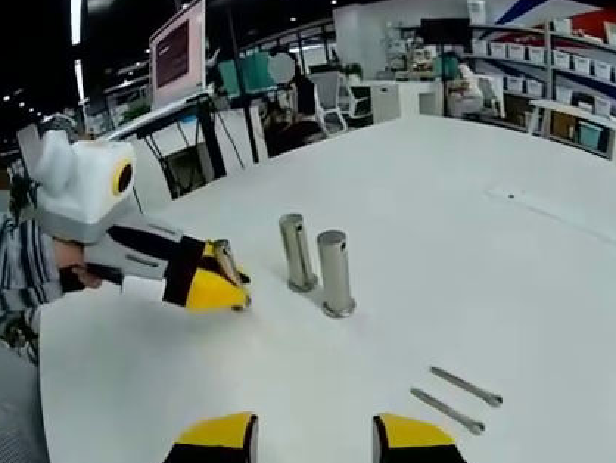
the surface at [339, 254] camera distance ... 0.206 meters
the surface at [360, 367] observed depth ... 0.186 meters
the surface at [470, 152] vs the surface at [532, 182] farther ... the surface at [470, 152]
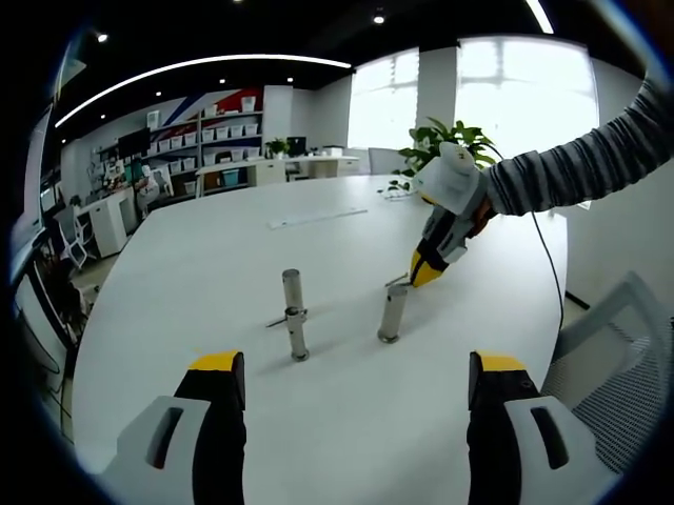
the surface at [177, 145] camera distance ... 3.234 meters
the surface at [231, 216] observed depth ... 0.586 meters
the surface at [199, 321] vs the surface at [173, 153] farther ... the surface at [173, 153]
